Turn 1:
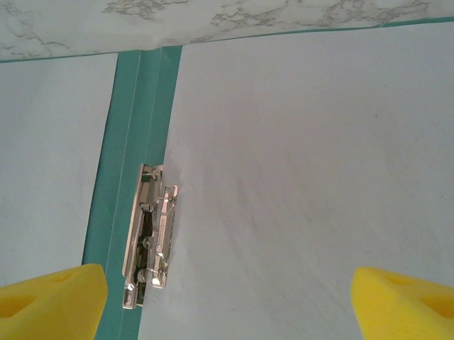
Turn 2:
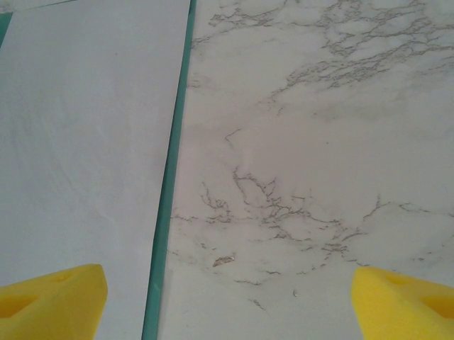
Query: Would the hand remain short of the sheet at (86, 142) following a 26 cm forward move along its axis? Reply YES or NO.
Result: NO
